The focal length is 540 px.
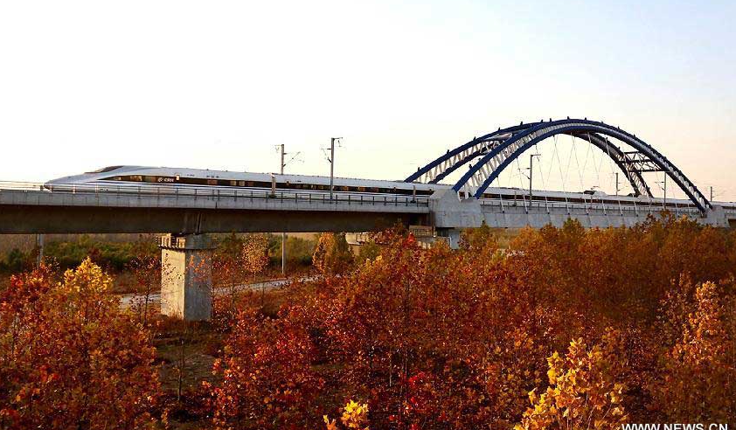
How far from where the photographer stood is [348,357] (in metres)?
24.0

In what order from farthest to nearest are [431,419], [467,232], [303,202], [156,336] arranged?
[467,232] → [303,202] → [156,336] → [431,419]

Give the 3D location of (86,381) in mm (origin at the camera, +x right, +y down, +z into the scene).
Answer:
(-6732, 3977, 12692)

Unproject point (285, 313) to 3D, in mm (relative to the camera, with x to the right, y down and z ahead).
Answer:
(-4628, 5511, 29918)

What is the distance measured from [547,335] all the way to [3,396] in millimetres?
18858

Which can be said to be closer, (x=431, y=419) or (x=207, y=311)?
(x=431, y=419)

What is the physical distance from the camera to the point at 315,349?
22004 mm

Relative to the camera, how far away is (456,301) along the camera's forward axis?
23.0 m

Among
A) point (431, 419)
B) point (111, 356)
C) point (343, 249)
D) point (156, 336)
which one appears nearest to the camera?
point (111, 356)

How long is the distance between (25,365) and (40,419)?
125cm

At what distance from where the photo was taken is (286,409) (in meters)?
18.3

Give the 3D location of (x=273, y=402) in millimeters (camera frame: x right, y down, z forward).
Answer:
(-3272, 6469, 18390)

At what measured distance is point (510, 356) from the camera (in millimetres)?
21096

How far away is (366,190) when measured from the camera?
56.7 meters

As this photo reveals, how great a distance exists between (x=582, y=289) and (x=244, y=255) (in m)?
35.1

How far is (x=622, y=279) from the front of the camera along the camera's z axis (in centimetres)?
3136

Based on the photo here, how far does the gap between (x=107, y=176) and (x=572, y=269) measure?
33.4 m

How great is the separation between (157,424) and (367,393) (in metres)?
9.28

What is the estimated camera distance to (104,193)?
35.9 m

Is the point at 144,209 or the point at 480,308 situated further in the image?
the point at 144,209

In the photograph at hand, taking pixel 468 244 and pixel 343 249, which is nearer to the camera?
pixel 468 244

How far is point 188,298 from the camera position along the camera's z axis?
4140 cm

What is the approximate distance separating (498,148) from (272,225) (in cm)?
4169
